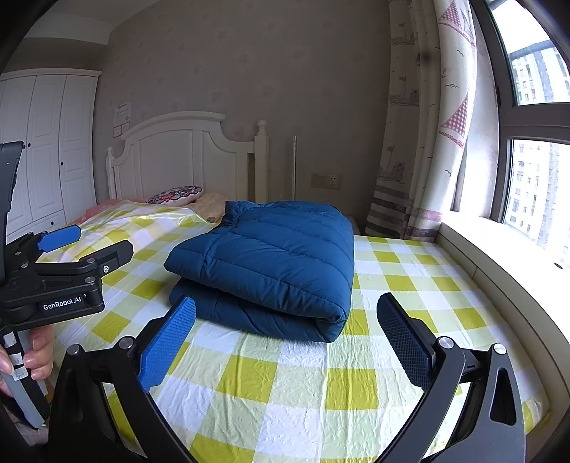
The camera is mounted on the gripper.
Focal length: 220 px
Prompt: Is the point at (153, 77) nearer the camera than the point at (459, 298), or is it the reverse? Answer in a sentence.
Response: The point at (459, 298) is nearer the lens.

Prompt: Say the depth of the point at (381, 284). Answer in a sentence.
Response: The camera is 35.7 cm from the point at (381, 284).

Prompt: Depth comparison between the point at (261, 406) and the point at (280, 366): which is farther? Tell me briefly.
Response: The point at (280, 366).

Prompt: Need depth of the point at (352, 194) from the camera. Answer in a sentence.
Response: I'd say 120.8 cm.

